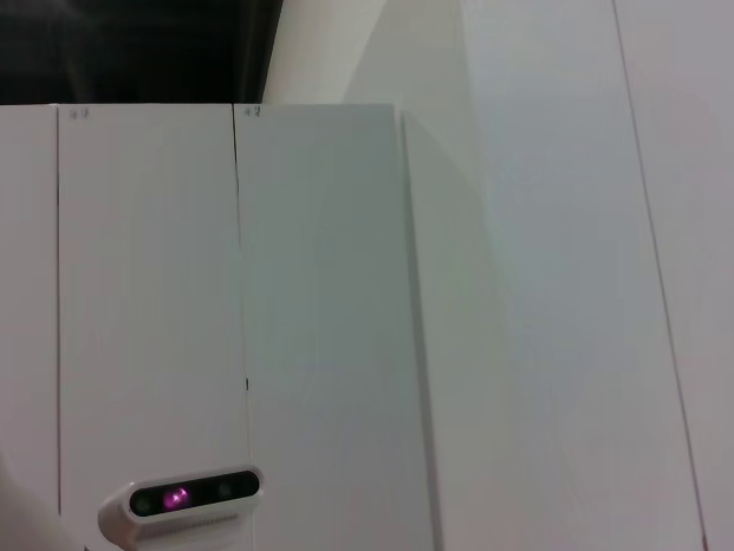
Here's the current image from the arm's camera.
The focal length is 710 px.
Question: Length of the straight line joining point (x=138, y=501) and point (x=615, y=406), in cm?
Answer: About 55.9 cm.

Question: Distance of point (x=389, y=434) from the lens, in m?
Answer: About 1.437 m.

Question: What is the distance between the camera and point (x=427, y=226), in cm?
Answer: About 138.8 cm.

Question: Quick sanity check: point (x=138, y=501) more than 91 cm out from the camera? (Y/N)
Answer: N.

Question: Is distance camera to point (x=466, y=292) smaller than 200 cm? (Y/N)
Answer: Y.

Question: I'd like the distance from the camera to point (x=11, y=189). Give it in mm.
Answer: About 1440 mm.

